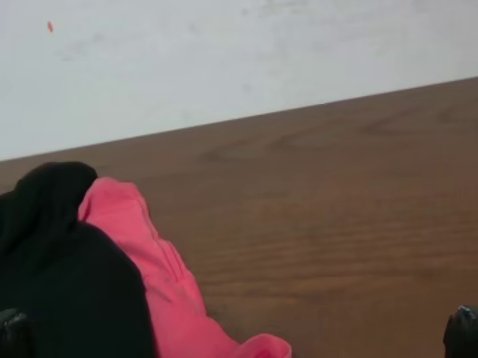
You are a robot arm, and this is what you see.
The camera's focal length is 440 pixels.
Left or right: where is the black garment at (4, 254) relative to the jaws? Reply in plain English.
Answer:
My answer: left.
Give me the depth of the black garment at (4, 254). Reply in plain English.
Answer:
Estimated at 405 millimeters.
